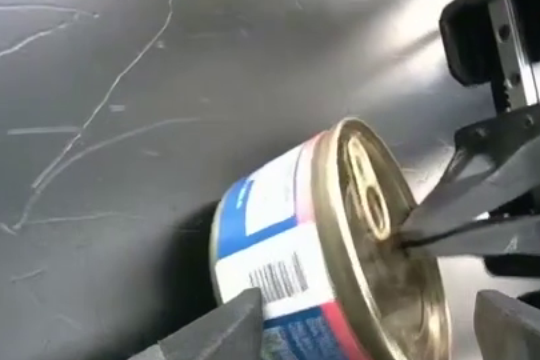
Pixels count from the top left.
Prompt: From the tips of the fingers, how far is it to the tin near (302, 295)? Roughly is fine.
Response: Roughly 2 centimeters

